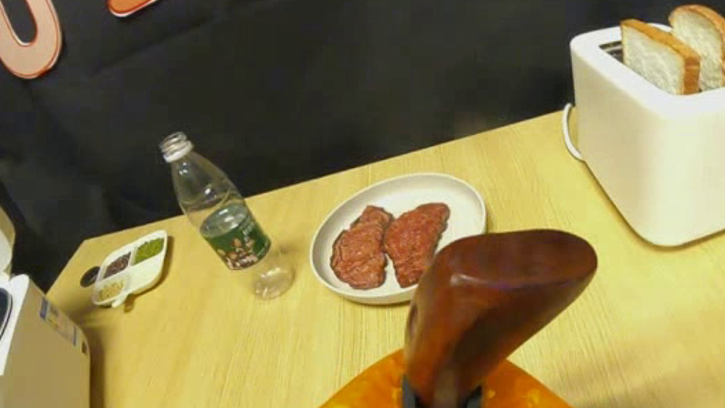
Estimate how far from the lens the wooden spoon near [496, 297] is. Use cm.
7.5 cm
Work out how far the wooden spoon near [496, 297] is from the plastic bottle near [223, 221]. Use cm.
38.9 cm
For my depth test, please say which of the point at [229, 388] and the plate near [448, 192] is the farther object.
the plate near [448, 192]
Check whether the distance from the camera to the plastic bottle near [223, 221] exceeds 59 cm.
no
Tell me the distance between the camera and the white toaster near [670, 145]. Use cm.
26.1 cm
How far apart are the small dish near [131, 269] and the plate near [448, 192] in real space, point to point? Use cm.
52.7 cm
